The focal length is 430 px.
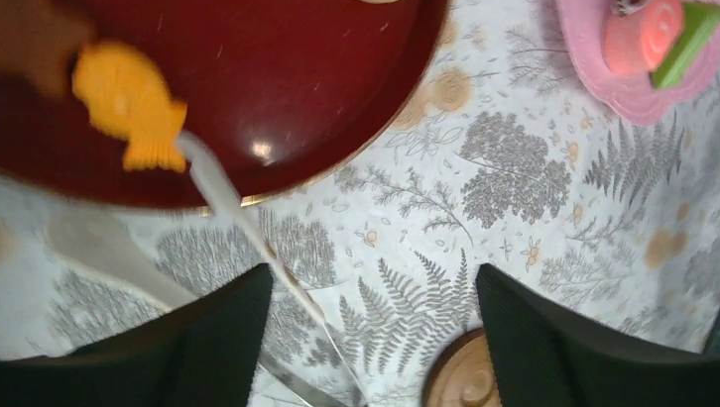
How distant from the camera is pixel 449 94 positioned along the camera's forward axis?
0.297 meters

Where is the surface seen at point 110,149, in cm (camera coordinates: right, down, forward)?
(-12.2, -2.7, 21.4)

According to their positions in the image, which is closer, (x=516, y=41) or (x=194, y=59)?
(x=194, y=59)

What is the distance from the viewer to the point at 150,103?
0.668 ft

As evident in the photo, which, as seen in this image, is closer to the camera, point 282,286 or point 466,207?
point 282,286

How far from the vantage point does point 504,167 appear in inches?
13.06

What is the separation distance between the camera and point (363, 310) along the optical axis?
11.84 inches

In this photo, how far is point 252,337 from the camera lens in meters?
0.125

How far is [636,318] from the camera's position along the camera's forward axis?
0.460m

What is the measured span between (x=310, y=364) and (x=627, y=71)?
0.346m

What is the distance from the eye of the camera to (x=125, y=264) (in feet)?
0.759

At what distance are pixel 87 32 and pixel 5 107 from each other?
0.049 metres

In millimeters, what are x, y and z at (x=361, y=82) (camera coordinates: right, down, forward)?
(1, -74, 264)

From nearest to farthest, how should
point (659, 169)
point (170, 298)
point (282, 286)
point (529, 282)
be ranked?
point (170, 298), point (282, 286), point (529, 282), point (659, 169)

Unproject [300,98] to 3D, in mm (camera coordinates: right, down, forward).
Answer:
(-34, -61, 250)

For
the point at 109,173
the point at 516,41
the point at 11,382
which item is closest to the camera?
the point at 11,382

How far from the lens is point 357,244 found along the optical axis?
289 millimetres

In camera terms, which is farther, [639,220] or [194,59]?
[639,220]

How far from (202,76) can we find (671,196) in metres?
0.478

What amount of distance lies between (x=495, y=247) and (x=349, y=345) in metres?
0.142

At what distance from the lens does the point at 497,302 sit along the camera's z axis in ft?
0.397

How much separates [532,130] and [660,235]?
0.794 ft
